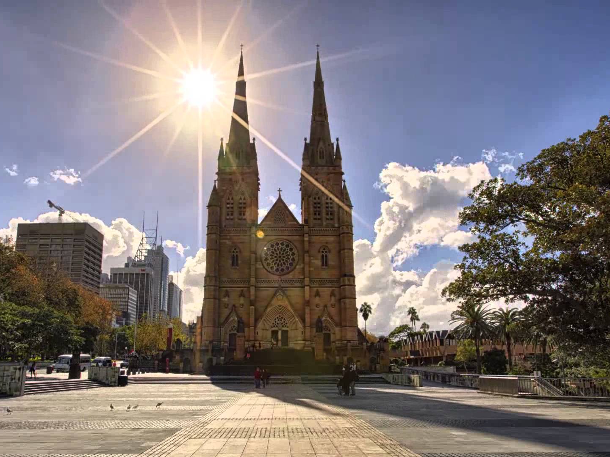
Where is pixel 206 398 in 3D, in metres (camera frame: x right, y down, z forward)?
(-3.96, 6.84, 20.21)

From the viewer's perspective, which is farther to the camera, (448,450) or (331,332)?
(331,332)

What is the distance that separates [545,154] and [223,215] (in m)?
36.4

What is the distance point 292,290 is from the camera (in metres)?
50.0

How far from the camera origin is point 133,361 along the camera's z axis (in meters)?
41.7

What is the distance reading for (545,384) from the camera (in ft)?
66.9

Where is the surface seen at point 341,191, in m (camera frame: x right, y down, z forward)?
(3.73, -3.83, 53.15)

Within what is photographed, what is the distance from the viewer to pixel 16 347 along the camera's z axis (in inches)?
1207

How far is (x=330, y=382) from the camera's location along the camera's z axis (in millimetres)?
32555

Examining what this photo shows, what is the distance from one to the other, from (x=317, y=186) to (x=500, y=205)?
33.3m

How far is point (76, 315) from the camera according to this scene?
5466cm

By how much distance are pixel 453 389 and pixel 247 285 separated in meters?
25.3

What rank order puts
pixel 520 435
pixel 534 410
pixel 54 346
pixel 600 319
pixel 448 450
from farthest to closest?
pixel 54 346
pixel 600 319
pixel 534 410
pixel 520 435
pixel 448 450

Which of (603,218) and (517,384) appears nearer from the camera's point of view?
(603,218)

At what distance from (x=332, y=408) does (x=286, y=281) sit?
34596mm

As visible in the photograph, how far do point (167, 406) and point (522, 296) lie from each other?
560 inches

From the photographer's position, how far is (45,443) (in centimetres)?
865

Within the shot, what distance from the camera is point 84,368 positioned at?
50.8 m

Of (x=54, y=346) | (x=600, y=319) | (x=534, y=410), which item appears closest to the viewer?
(x=534, y=410)

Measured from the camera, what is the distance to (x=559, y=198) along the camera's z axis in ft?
59.7

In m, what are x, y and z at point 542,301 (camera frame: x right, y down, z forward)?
(9.29, 2.86, 20.33)

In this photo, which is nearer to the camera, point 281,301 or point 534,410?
point 534,410

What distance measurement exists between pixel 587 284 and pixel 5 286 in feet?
140
